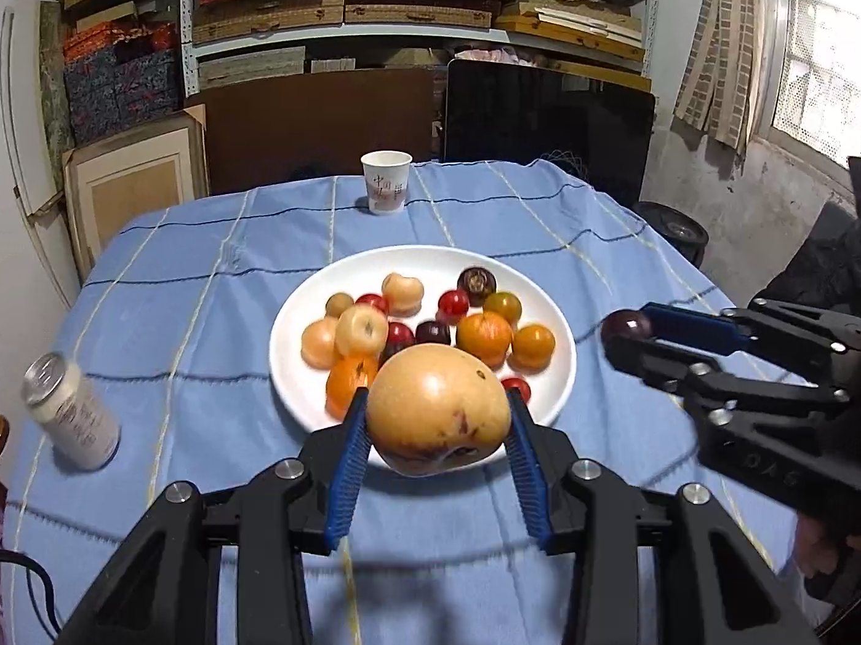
Query: Sweeping upward from the bottom border of the picture, would the bruised yellow pear be reached before the paper cup? Return JSON.
Result: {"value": "yes"}
Query: Is the claim 'the paper cup is nearer the camera than the bruised yellow pear' true? Return JSON.
Result: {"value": "no"}
